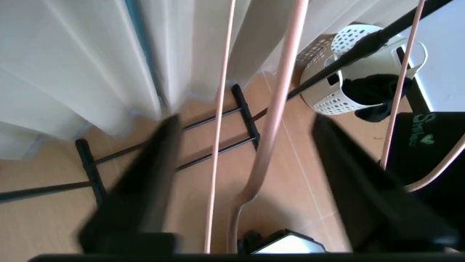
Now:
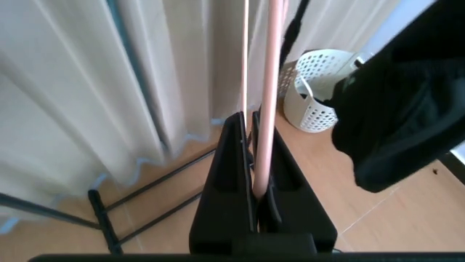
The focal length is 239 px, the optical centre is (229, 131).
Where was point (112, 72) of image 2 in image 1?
[113, 41]
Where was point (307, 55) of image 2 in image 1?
[347, 28]
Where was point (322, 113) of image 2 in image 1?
[344, 104]
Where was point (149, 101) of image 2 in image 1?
[155, 70]
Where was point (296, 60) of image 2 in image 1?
[334, 34]
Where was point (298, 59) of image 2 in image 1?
[337, 32]
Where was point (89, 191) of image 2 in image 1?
[77, 141]
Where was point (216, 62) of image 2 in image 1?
[244, 29]
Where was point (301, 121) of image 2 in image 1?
[317, 103]
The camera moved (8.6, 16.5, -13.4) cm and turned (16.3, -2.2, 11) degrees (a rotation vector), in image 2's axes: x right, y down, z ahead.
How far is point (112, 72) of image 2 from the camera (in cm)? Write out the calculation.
Same point in image 1: (113, 41)
Lens distortion: small
Corrected for the turn = (113, 41) rotated by (-16.3, 2.2, -11) degrees = (122, 134)
Disparity in y = 134 - 72 = 62 px
Pixels from centre = 134 - 131 = 3 px
Depth = (focal length * move down - pixels from centre * move ahead) / disparity = (239 * 16.5 - 3 * (-13.4)) / 62 = (3943.5 - (-40.2)) / 62 = 3983.7 / 62 = 64.3 cm
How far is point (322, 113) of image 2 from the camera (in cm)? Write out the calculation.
Same point in image 1: (344, 104)
Lens distortion: small
Corrected for the turn = (344, 104) rotated by (-16.3, 2.2, -11) degrees = (354, 149)
Disparity in y = 149 - 113 = 36 px
Pixels from centre = 149 - 131 = 18 px
Depth = (focal length * move down - pixels from centre * move ahead) / disparity = (239 * 16.5 - 18 * (-13.4)) / 36 = (3943.5 - (-241.2)) / 36 = 4184.7 / 36 = 116.2 cm
